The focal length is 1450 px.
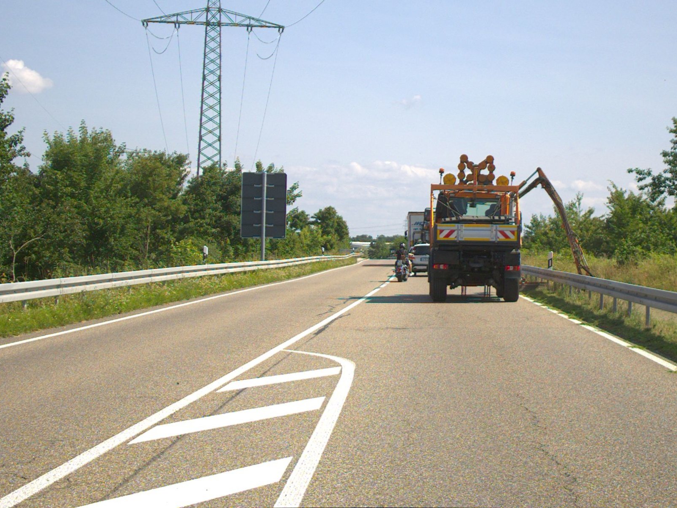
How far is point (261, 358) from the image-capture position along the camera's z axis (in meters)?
18.5

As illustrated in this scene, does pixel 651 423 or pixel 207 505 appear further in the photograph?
pixel 651 423

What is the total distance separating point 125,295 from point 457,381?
1374 cm

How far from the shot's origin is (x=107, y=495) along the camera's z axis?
8544 mm

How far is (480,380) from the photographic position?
15.8m

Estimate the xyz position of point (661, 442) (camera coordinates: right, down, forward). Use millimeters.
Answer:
(2448, 1420, 10946)

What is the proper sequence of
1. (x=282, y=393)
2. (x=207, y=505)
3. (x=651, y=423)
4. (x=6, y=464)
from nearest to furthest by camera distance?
(x=207, y=505)
(x=6, y=464)
(x=651, y=423)
(x=282, y=393)

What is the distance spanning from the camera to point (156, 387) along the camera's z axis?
1491 centimetres

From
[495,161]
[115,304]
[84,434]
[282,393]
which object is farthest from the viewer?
[495,161]

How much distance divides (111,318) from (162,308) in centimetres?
302

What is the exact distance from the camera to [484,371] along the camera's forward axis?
16713 mm

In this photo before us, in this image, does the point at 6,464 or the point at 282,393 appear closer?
the point at 6,464

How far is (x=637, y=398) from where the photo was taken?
1388 cm

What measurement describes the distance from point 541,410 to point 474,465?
3.29 meters

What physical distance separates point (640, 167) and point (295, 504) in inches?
1995

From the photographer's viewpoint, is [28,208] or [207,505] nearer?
[207,505]

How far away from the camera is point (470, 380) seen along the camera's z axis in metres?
15.8

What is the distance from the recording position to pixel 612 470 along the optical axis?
9.69 metres

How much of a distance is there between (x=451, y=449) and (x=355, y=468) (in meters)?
0.99

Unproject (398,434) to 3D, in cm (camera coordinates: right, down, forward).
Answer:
(47, 140, 1129)

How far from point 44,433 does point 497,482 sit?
3956 millimetres

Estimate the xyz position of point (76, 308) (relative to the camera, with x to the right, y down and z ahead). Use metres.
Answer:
(-4.59, 0.96, 25.49)

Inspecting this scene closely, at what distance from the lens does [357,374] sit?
16364 millimetres
